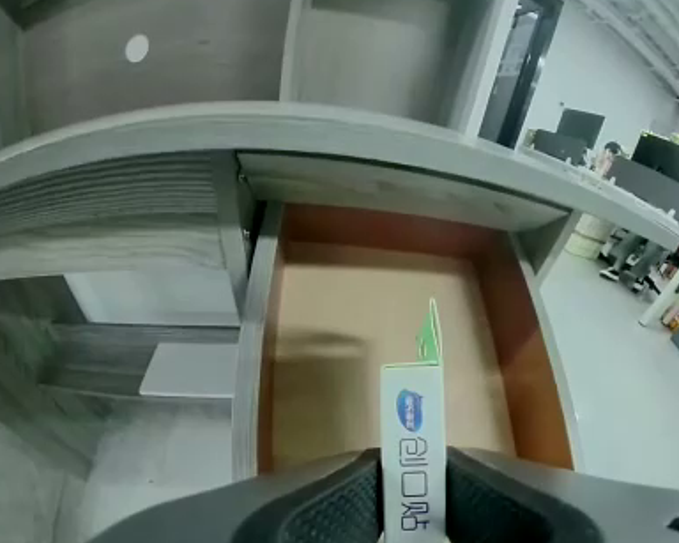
**What's the camera depth reading for the spot at (465, 430)? Reply in plain English.**
The range from the camera to the spot at (465, 430) is 5.9 inches.

**What's the camera depth reading for the spot at (230, 221)? Reply in plain English.**
The range from the camera to the spot at (230, 221) is 5.8 inches.

**What's the camera depth reading for the spot at (458, 351)? Reply in plain English.**
The range from the camera to the spot at (458, 351) is 7.3 inches.

**What's the camera depth reading for the spot at (586, 384)? Reply in plain English.**
The range from the camera to the spot at (586, 384) is 29.3 inches.

**What's the camera depth reading for the spot at (361, 167)? Reply in plain English.**
The range from the camera to the spot at (361, 167) is 5.5 inches.

**What's the camera depth reading for the spot at (287, 308)? Reply in plain English.**
The range from the camera to the spot at (287, 308) is 7.6 inches.

**Camera-to-spot at (478, 310) range? Reply in plain English.**
Along the camera's viewing axis, the spot at (478, 310) is 8.1 inches out.

